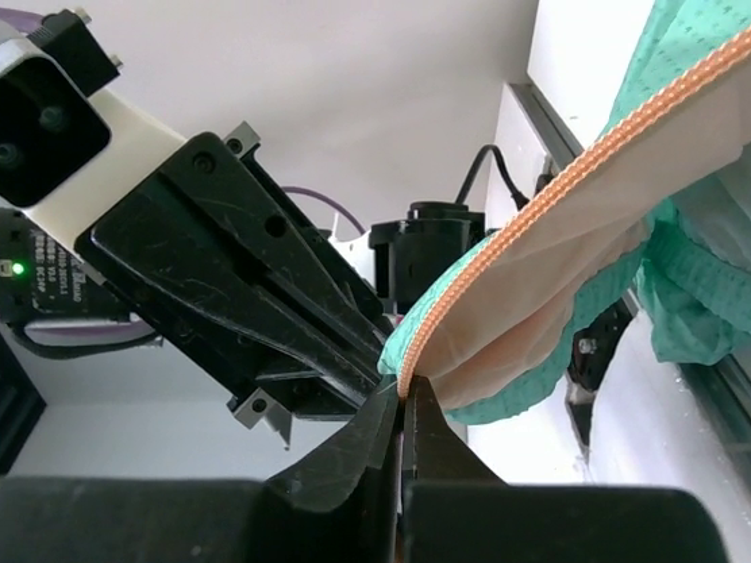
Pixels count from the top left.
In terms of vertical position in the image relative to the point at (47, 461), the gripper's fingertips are further up.
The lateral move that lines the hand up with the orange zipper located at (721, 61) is 59 mm to the right.
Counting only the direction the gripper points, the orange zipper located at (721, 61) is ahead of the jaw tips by 16 mm.
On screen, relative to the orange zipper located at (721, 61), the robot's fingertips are lower.
